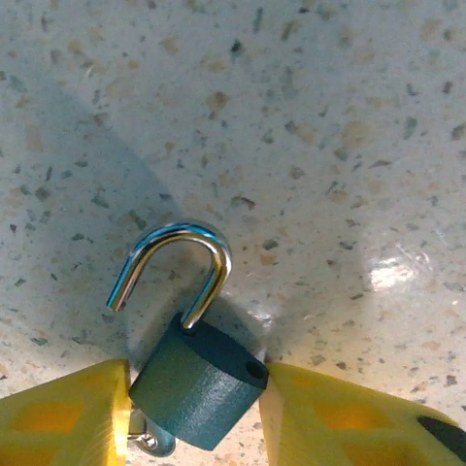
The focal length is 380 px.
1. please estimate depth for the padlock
7.7 centimeters.
